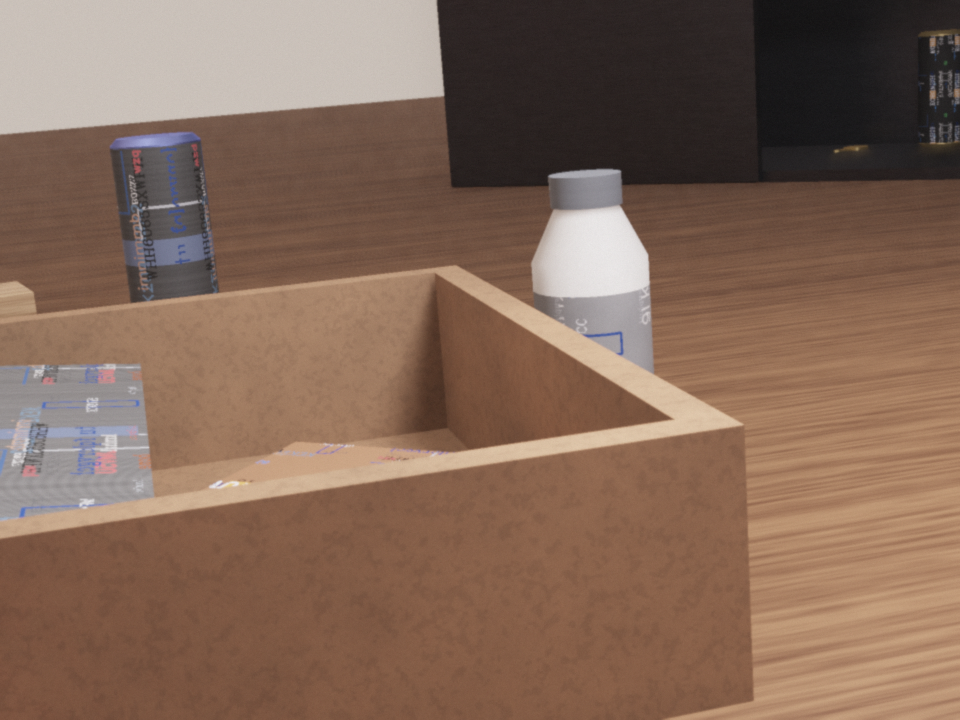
Give the depth of the can at (164, 216) relative to the camera. Its depth is about 0.798 m.
Guess how far point (107, 538) is from the lens. Around 0.305 m.
how far is it the can at (164, 216) to point (51, 499) Roughly 0.444 m.
What distance is point (311, 607) from the camera at? I'd estimate 0.321 m.
What depth would a depth sensor at the camera report for point (51, 499)? Estimated at 0.377 m.
How far is point (69, 314) from where the picture was taken? Looks like 0.575 m.
